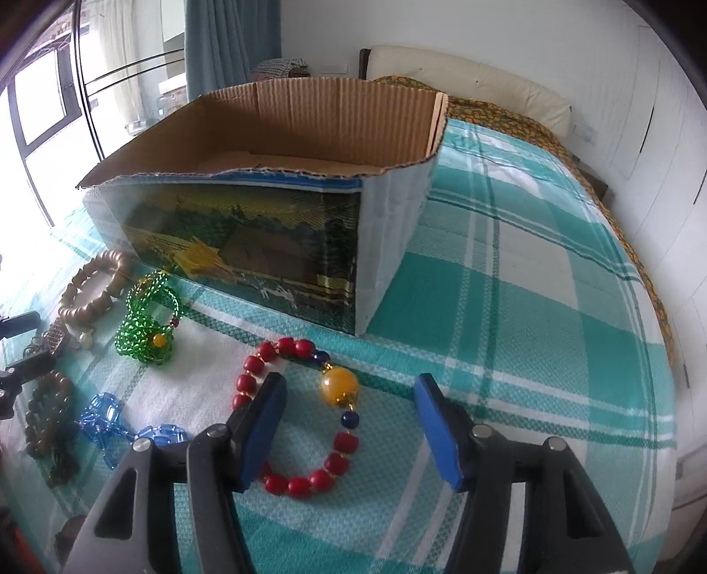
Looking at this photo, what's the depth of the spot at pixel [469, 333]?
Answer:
Approximately 14.1 centimetres
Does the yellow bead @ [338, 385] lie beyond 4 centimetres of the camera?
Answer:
Yes
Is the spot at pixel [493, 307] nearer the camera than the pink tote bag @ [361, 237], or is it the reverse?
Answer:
Not in this picture
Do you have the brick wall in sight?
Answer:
No
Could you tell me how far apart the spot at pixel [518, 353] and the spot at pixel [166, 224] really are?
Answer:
Approximately 20.7 centimetres
